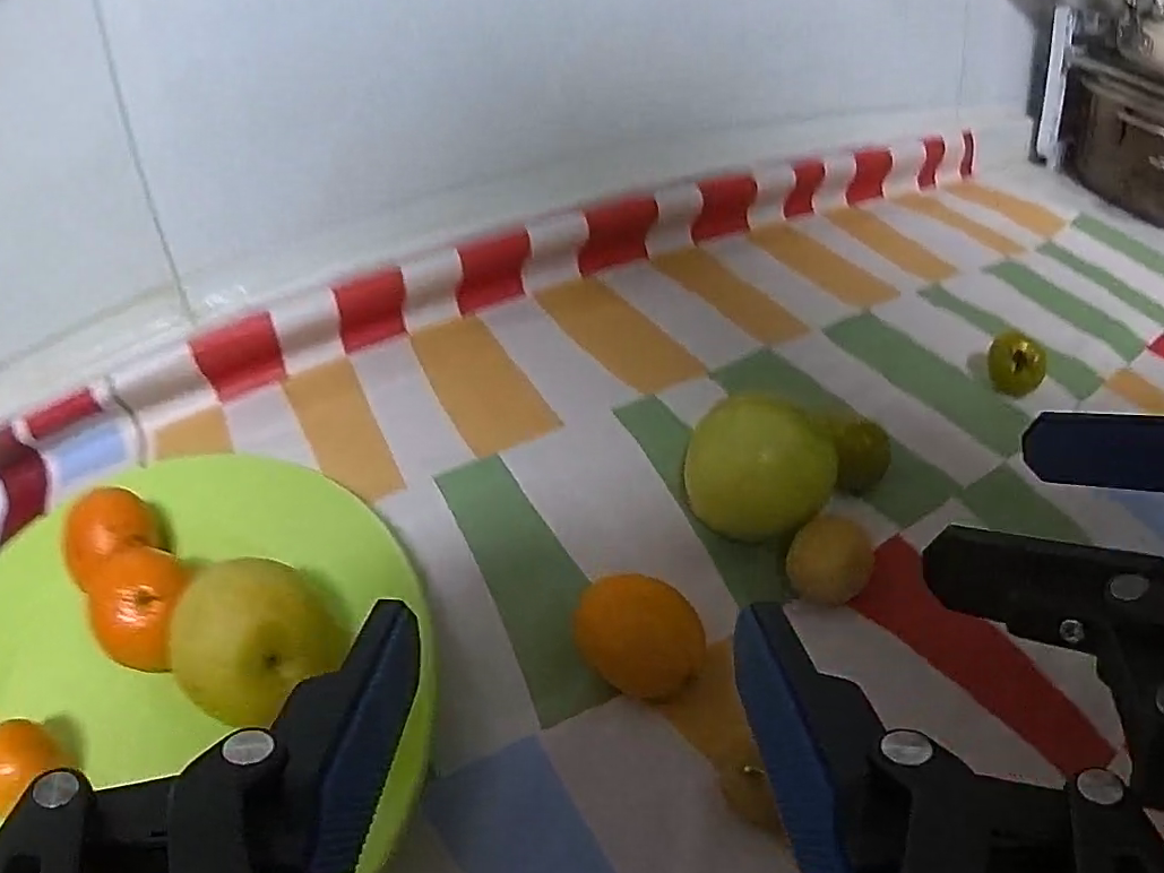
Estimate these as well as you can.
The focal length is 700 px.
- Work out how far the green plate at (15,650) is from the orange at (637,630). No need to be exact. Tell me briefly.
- It's about 9 in.
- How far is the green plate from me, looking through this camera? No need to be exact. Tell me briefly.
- 8 in or so.
